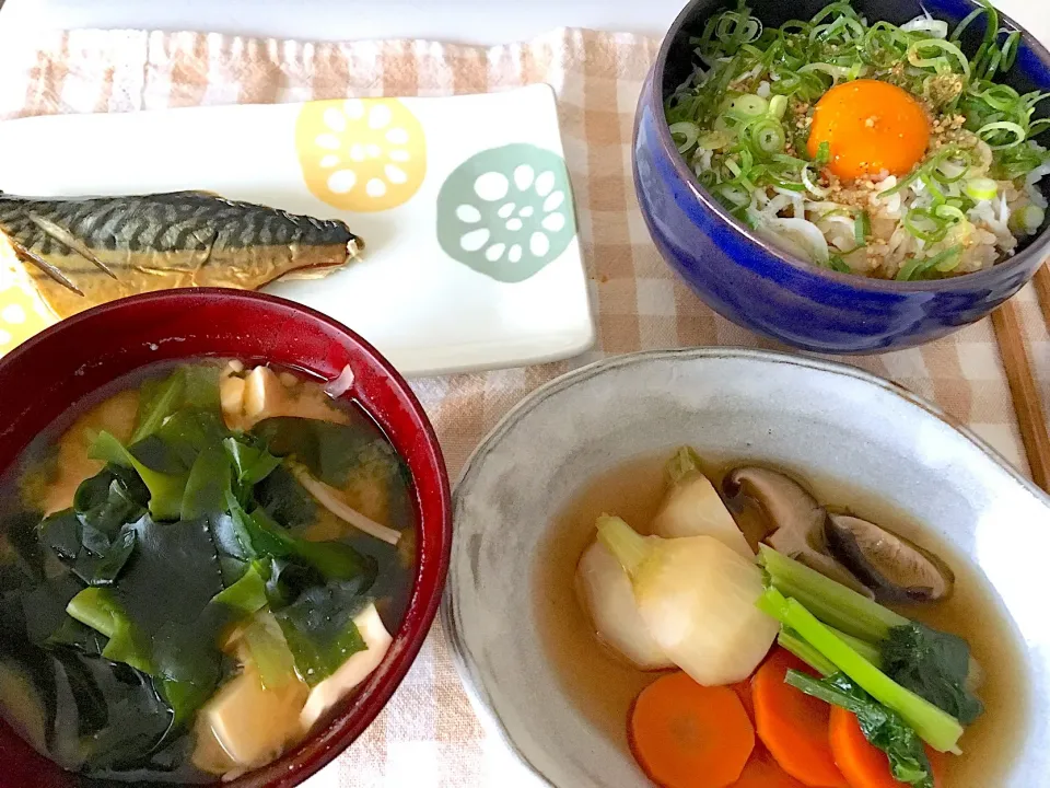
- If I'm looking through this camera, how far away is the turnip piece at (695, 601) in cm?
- Approximately 32.4 cm
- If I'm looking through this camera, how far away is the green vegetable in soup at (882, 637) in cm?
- Approximately 33.0 cm
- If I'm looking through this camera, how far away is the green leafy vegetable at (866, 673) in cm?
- Approximately 31.9 cm
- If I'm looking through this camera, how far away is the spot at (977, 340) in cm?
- Approximately 39.1 cm
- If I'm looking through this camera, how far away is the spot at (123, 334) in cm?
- Approximately 31.8 cm
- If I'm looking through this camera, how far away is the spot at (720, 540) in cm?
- Approximately 34.2 cm
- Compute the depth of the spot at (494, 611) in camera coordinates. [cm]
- Approximately 31.9 cm
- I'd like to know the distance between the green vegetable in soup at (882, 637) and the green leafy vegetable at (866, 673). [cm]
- Approximately 1.5 cm
